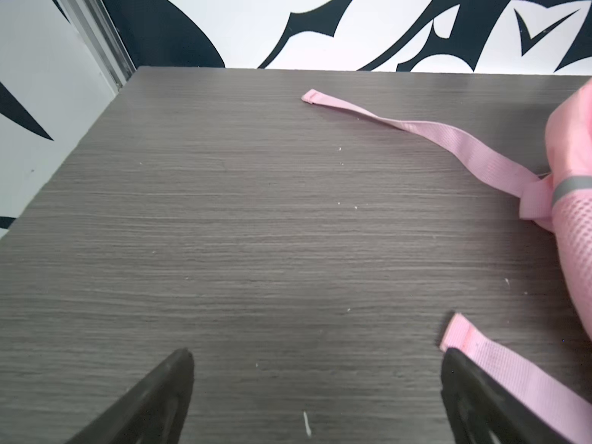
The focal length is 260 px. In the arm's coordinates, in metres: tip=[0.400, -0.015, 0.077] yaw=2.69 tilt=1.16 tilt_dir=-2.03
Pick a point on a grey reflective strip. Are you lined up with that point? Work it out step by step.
Grey reflective strip: pixel (575, 183)
Where the gripper would land, going straight down: (310, 394)
Gap right in the picture ≈ 0.165 m
Gap up in the picture ≈ 0.093 m
Picture right, in the arm's axes = (cos(yaw), sin(yaw)) = (cos(2.69), sin(2.69)) = (-0.900, 0.436)
Picture up, in the arm's axes = (-sin(yaw), cos(yaw)) = (-0.436, -0.900)
Move = gap right * picture right + gap up * picture up = 0.165 * (-0.900, 0.436) + 0.093 * (-0.436, -0.900) = (-0.189, -0.012) m
New position = tip + move = (0.400, -0.015) + (-0.189, -0.012) = (0.211, -0.027) m
Distance to move = sqrt((-0.189)^2 + (-0.012)^2) = 0.189 m
Lined up (within 0.02 m)? 0.189 >= 0.02, so no
